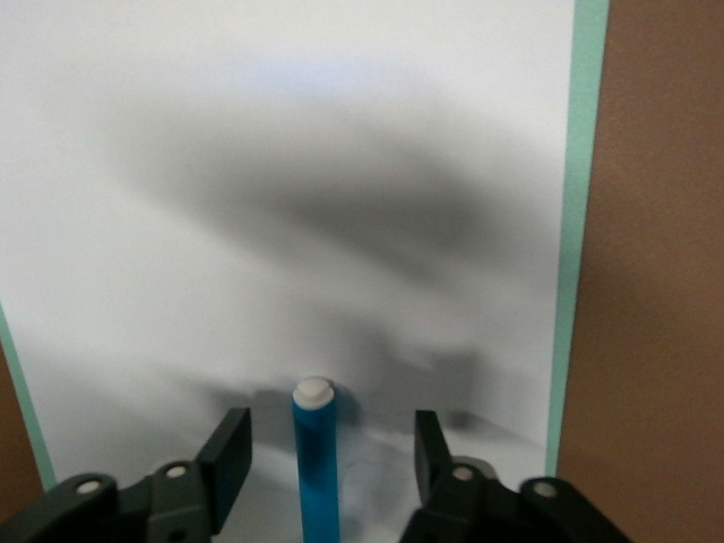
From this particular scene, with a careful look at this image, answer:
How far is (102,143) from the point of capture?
14.9 cm

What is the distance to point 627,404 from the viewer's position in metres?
0.165

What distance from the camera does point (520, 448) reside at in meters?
0.172

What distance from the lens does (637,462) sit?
172 mm

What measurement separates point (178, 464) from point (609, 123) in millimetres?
163

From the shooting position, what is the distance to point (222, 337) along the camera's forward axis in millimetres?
167

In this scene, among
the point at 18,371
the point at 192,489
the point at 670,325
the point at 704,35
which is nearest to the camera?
the point at 192,489

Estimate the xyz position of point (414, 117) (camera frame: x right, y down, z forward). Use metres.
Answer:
(0.016, -0.050, 0.140)

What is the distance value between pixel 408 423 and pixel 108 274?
0.420 ft

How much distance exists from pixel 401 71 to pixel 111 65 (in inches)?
3.73

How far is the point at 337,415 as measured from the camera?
0.173m

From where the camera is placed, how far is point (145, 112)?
14.6cm

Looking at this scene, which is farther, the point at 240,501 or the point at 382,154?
the point at 240,501

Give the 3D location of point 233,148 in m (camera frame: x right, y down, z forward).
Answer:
(-0.044, -0.042, 0.147)

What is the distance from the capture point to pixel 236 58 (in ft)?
0.455

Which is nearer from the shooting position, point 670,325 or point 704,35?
point 704,35

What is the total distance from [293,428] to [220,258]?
74mm

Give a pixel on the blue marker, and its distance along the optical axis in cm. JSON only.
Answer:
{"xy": [317, 476], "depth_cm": 16.3}
